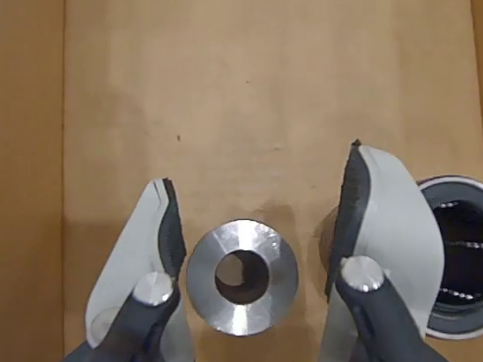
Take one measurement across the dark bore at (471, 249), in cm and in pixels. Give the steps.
True size ≈ 3.3 cm
Opposite edges: (470, 203), (474, 304)
Apparent size = √((474 - 470)² + (304 - 203)²) = 101 px
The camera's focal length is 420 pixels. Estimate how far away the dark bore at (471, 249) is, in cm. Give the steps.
Distance = focal length × true size / apparent size = 420 × 3.3 / 101 = 13.7 cm
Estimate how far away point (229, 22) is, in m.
0.200
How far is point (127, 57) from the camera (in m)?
0.193
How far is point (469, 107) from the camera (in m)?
0.212
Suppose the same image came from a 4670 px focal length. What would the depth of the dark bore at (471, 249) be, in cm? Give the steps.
Distance = focal length × true size / apparent size = 4670 × 3.3 / 101 = 152.6 cm
